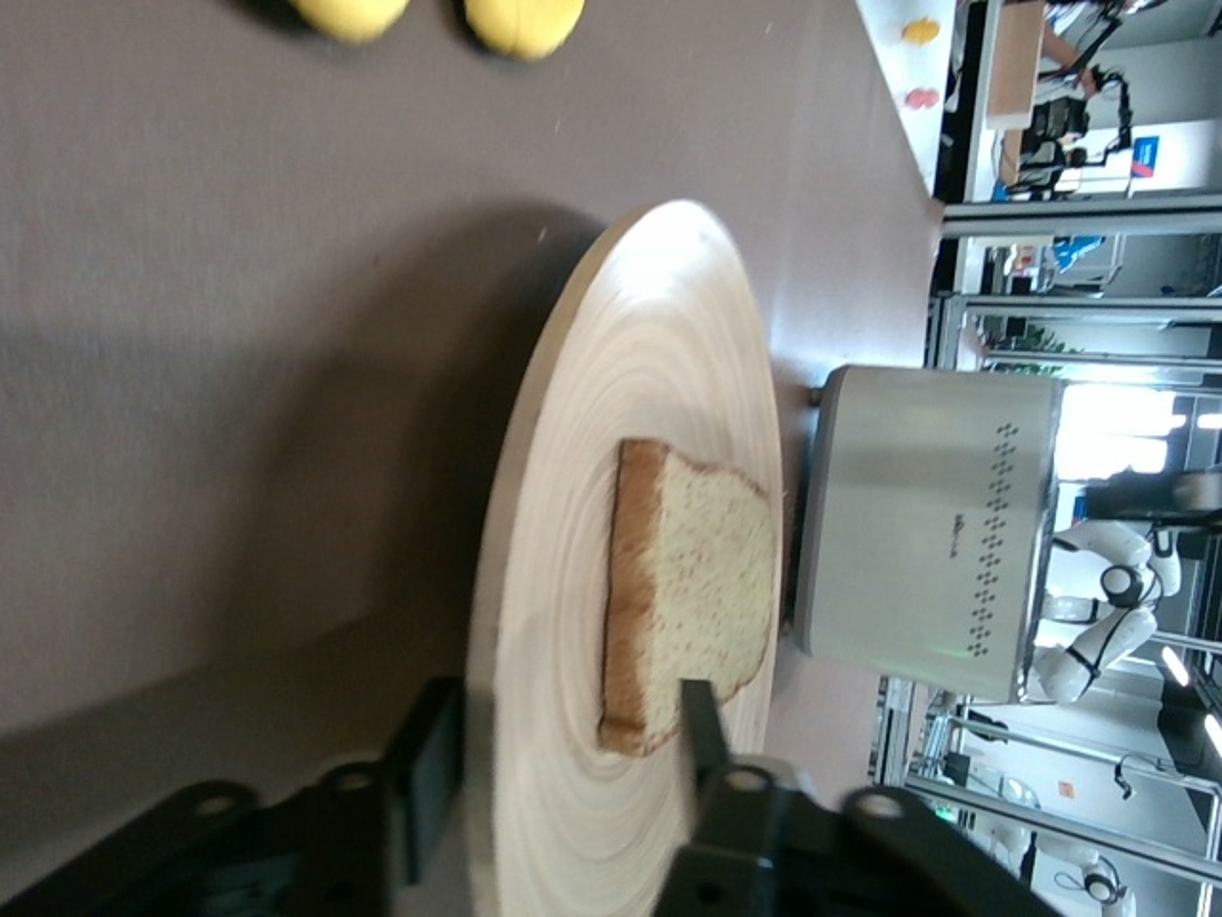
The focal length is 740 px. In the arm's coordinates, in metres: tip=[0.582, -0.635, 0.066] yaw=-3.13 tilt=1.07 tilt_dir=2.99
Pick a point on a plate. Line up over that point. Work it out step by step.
Plate: pixel (573, 478)
Where the gripper would land: (351, 675)
Gap right in the image: about 0.072 m
Gap up in the image: about 0.040 m
Image right, in the arm's axes = (cos(yaw), sin(yaw)) = (cos(-3.13), sin(-3.13)) = (-1.000, -0.012)
Image up, in the arm's axes = (-sin(yaw), cos(yaw)) = (0.012, -1.000)
Move = gap right * image right + gap up * image up = 0.072 * (-1.000, -0.012) + 0.040 * (0.012, -1.000) = (-0.072, -0.041) m
Goal = tip + move = (0.582, -0.635) + (-0.072, -0.041) = (0.510, -0.676) m
Length of the move = sqrt((-0.072)^2 + (-0.041)^2) = 0.083 m
Lined up before moving (within 0.02 m)? 0.083 >= 0.02, so no
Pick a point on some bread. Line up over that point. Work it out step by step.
Bread: pixel (697, 581)
Where the gripper would land: (351, 675)
Gap right in the image: about 0.140 m
Gap up in the image: about -0.017 m, ignoring height (the point only appears above the landing spot because of the viewpoint)
Image right, in the arm's axes = (cos(yaw), sin(yaw)) = (cos(-3.13), sin(-3.13)) = (-1.000, -0.012)
Image up, in the arm's axes = (-sin(yaw), cos(yaw)) = (0.012, -1.000)
Move = gap right * image right + gap up * image up = 0.140 * (-1.000, -0.012) + (-0.017) * (0.012, -1.000) = (-0.140, 0.015) m
Goal = tip + move = (0.582, -0.635) + (-0.140, 0.015) = (0.442, -0.620) m
Length of the move = sqrt((-0.140)^2 + 0.015^2) = 0.141 m
Lined up before moving (within 0.02 m)? 0.141 >= 0.02, so no
